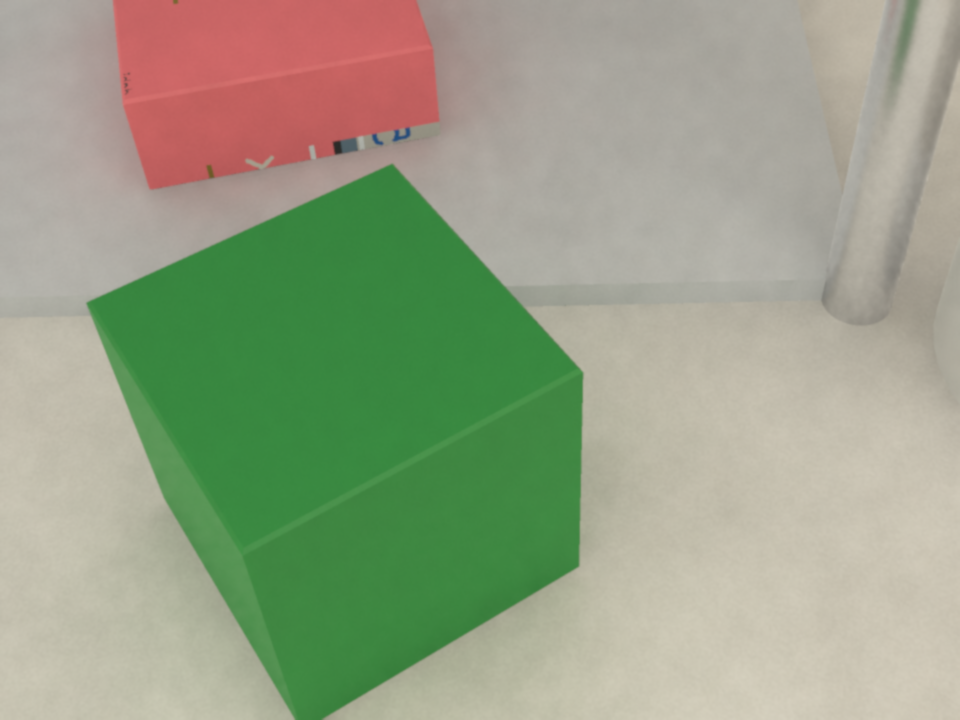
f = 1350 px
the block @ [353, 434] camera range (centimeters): 21.6
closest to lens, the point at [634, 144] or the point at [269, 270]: point at [269, 270]
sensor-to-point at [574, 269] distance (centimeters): 31.4
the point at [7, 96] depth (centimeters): 36.5
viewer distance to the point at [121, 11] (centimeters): 33.9
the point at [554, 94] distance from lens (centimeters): 35.5
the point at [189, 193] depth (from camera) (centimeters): 33.7
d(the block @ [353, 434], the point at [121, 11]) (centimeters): 17.2
